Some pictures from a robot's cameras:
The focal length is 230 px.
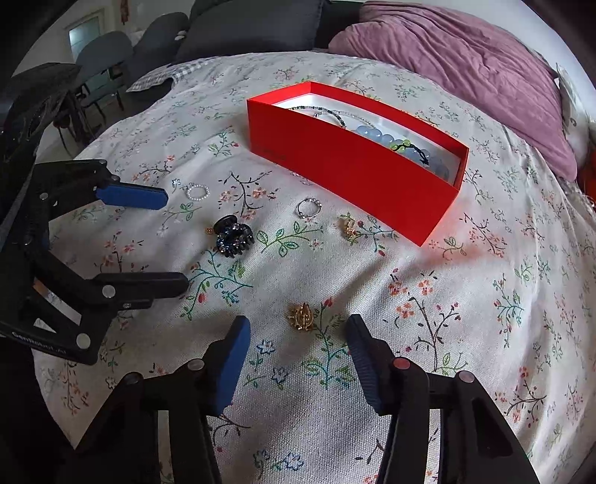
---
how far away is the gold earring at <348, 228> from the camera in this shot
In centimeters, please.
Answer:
About 15.3 cm
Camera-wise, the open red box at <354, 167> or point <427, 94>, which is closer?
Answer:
The open red box at <354, 167>
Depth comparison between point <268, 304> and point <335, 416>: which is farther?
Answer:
Point <268, 304>
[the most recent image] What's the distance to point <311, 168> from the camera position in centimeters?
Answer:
About 17.2 cm
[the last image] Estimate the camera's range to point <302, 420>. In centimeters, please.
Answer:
About 8.9 cm
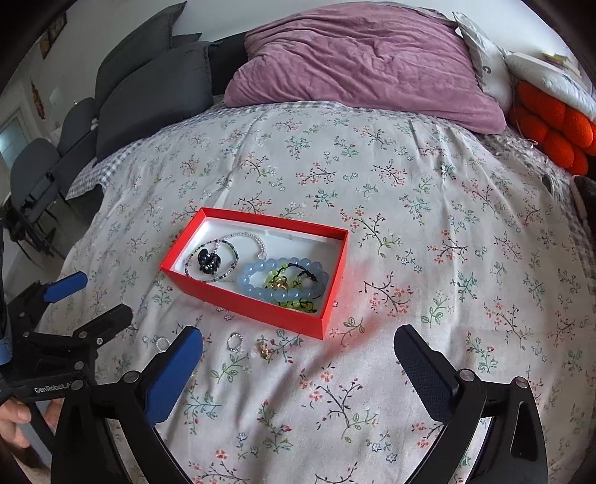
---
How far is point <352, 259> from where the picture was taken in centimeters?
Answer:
About 25.6 cm
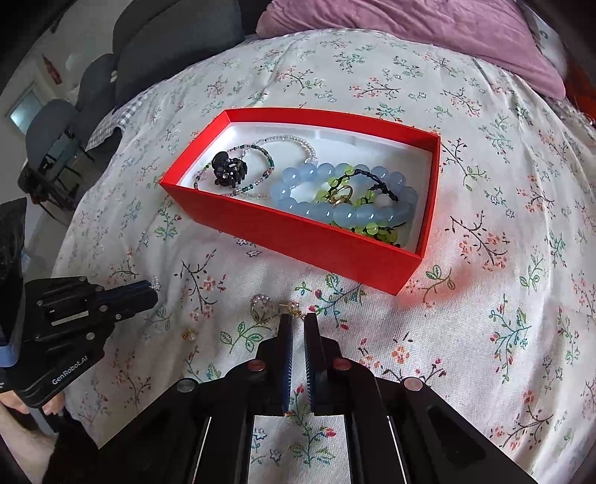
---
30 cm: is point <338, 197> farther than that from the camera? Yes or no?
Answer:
No
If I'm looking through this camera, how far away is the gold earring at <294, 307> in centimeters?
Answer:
About 14.3 cm
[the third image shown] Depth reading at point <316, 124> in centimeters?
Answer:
About 15.0 cm
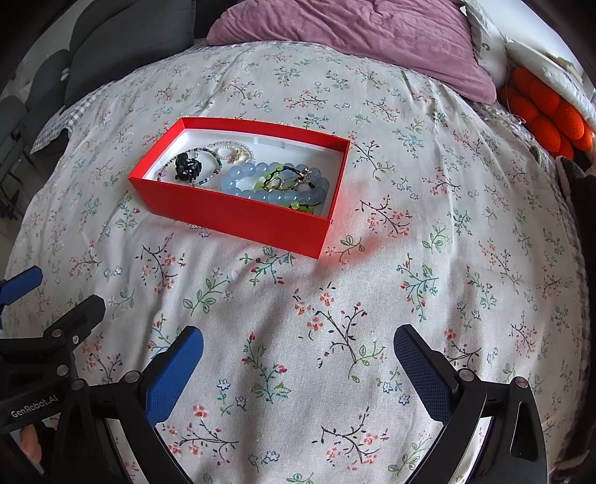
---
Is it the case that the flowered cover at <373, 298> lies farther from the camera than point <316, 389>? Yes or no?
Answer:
Yes
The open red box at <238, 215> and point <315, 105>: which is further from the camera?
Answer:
Point <315, 105>
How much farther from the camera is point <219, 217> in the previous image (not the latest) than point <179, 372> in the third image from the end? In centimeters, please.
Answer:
7.1 cm
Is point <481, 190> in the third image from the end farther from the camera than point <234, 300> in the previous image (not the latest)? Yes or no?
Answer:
Yes
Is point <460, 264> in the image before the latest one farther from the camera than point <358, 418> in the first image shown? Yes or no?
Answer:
Yes
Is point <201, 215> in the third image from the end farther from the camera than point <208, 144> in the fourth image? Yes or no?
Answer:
Yes
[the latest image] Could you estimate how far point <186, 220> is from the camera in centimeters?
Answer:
About 19.3 cm
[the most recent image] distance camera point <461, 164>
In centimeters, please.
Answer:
About 24.4 cm
